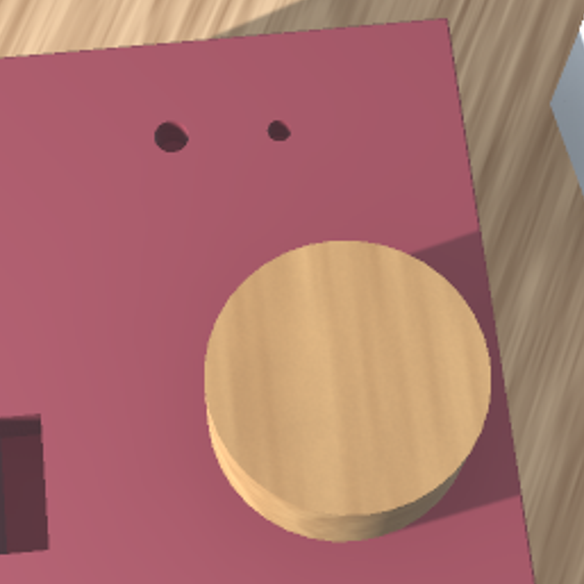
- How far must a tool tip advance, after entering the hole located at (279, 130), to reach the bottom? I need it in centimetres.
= 0.8
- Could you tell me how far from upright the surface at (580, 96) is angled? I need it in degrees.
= 0
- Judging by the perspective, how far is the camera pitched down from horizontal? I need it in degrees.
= 70
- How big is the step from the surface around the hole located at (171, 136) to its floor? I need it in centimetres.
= 1.0
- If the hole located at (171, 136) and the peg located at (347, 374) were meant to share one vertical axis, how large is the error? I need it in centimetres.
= 6.7
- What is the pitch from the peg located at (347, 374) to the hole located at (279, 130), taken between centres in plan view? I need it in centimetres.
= 6.0
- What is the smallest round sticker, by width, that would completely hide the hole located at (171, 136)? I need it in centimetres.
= 0.7
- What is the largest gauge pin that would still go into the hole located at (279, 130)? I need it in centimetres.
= 0.5
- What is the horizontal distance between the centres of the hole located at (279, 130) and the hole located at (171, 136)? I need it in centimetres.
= 2.2
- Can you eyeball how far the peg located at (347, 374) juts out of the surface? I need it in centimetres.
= 2.4
